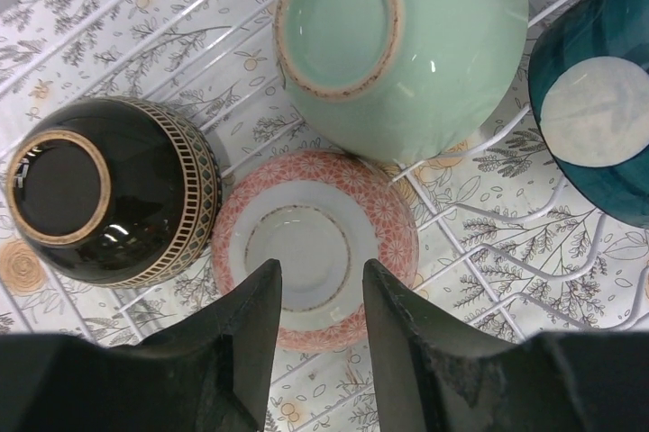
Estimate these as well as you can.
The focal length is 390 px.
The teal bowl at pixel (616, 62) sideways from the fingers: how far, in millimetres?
Right 106 millimetres.

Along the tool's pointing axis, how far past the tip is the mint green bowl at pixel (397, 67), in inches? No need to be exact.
About 2 inches.

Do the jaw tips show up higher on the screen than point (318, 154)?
No.

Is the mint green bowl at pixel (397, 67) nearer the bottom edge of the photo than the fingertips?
No.

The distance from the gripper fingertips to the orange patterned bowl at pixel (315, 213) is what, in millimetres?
About 27 millimetres.

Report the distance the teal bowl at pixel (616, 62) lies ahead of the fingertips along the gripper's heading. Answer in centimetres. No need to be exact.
About 5 centimetres.

